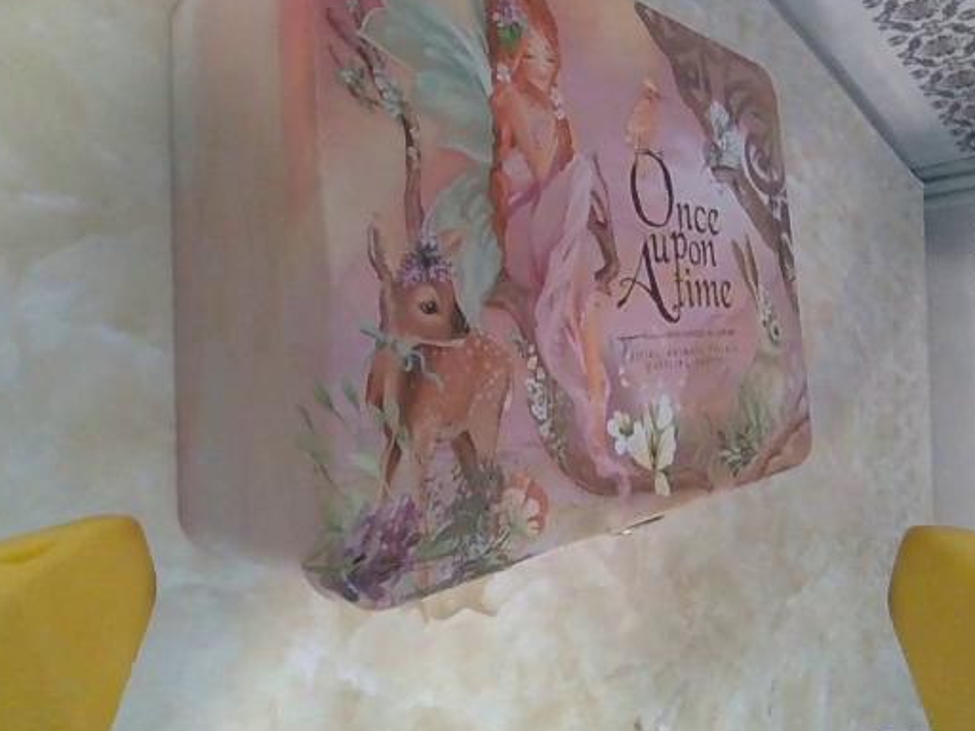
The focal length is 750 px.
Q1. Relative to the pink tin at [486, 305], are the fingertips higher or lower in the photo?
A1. lower

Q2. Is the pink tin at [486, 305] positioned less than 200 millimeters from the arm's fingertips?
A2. yes

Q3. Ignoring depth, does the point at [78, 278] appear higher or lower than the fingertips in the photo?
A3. higher

